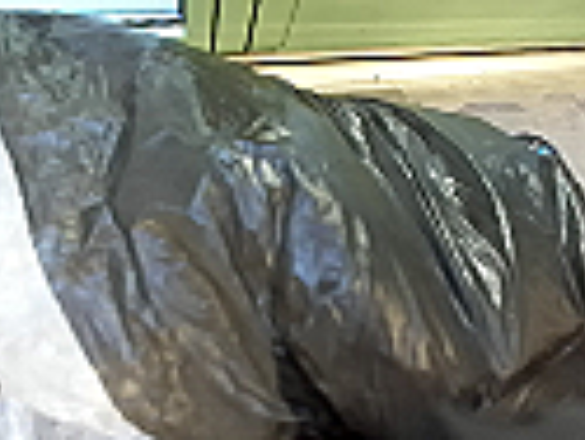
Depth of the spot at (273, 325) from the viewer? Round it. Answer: 12 cm.
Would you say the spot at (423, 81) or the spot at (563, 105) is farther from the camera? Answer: The spot at (563, 105).
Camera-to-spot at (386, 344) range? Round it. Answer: 12 cm.
